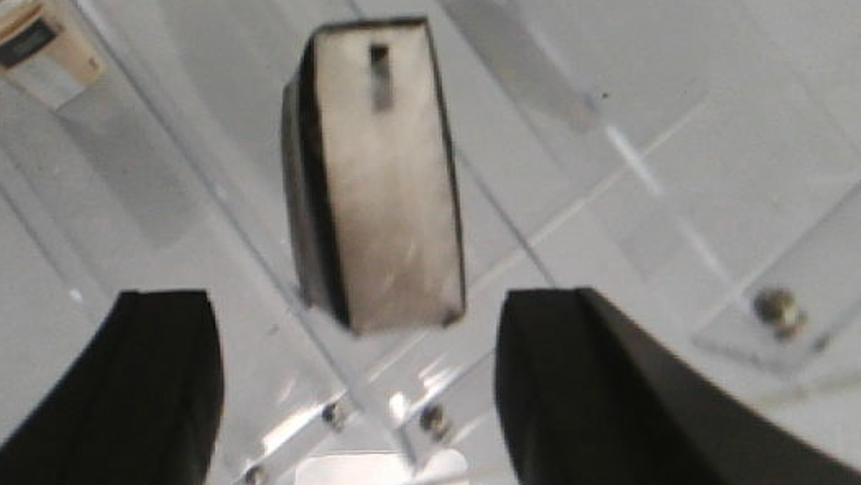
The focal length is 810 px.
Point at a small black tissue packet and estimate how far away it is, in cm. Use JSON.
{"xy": [368, 165], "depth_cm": 14.4}
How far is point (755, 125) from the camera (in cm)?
31.7
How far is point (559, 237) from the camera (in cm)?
30.2
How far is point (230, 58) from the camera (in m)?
0.297
